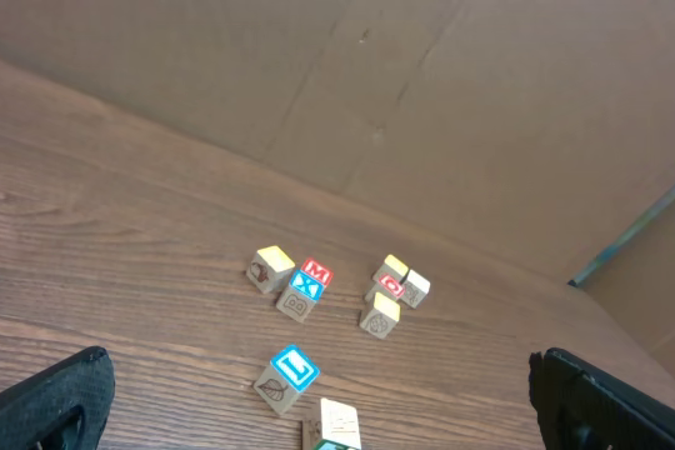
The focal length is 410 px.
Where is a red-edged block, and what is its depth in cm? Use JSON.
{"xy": [314, 269], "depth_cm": 40.4}
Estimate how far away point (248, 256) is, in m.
0.418
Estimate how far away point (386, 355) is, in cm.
40.4
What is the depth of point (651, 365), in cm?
79.9
